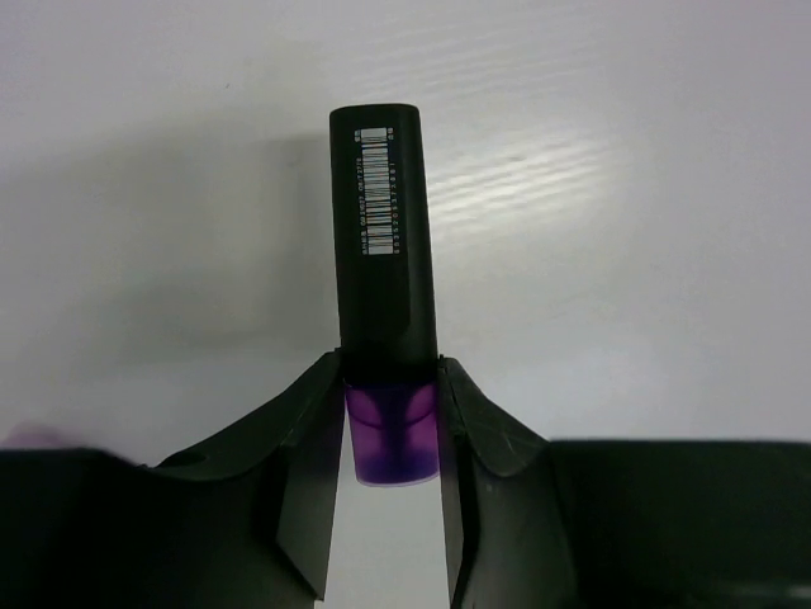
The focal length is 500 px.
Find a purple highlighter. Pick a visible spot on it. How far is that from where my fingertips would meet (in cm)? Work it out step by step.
Where the fingertips would meet: pixel (387, 367), depth ≈ 14.9 cm
Purple highlighter: pixel (389, 354), depth ≈ 13.0 cm
Forward = object depth - fingertip depth = 13.0 - 14.9 = -1.9 cm
Right of the fingertips ≈ 0.1 cm
Down from the fingertips ≈ -0.6 cm
Distance = √(forward² + right² + down²) = √((-1.9)² + 0.1² + (-0.6)²) = 2.0 cm
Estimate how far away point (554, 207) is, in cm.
18.7
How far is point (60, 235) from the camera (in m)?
0.164
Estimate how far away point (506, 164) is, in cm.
18.1
